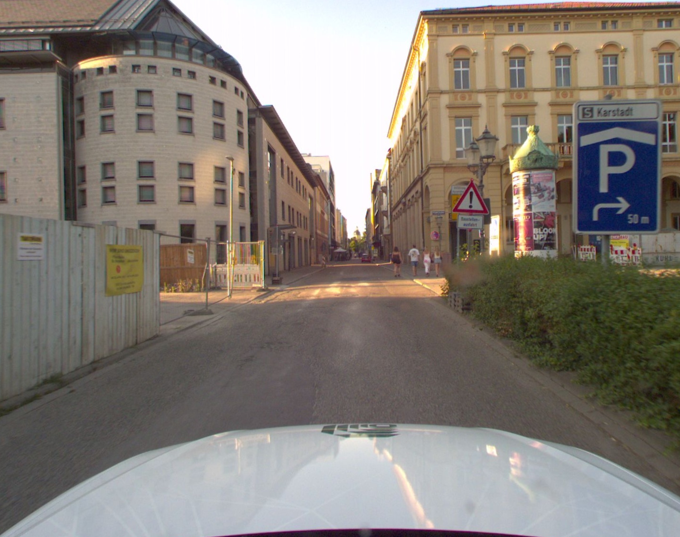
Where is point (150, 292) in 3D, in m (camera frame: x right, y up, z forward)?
(-3.51, -0.43, 8.71)

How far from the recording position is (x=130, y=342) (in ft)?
26.0

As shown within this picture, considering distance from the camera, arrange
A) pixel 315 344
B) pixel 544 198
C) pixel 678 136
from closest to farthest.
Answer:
pixel 315 344 → pixel 544 198 → pixel 678 136

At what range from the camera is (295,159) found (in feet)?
159

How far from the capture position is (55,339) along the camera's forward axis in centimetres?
601

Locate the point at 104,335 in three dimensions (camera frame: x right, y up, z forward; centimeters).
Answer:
(-356, -99, 715)

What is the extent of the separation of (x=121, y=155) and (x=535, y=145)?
19588mm

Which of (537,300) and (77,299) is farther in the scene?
(77,299)

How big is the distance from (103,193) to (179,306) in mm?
13267

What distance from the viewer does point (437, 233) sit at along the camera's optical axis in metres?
30.8

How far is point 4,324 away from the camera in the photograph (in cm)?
512

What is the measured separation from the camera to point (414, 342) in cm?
753

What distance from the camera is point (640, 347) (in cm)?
359

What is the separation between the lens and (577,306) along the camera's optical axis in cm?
449

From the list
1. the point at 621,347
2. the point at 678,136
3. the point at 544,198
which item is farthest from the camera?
the point at 678,136

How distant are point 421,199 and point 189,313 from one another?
87.3ft

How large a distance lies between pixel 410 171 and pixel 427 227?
10580 mm

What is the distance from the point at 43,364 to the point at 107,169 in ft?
67.9

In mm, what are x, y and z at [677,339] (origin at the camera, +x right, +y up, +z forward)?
(2338, -481, 3133)

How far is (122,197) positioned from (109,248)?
1809 cm

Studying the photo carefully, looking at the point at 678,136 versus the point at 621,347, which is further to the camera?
the point at 678,136

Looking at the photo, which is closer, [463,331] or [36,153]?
[463,331]

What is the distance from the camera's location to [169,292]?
59.7ft
